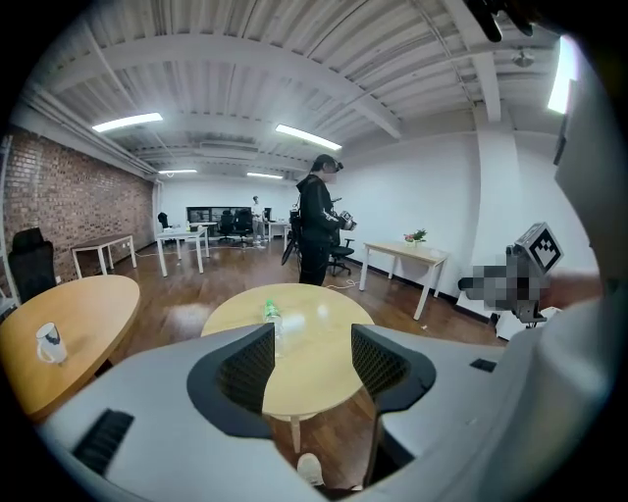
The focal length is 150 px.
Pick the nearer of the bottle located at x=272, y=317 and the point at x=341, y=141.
The bottle located at x=272, y=317.

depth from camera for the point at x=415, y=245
192 centimetres.

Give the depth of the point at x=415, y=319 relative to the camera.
147 centimetres.

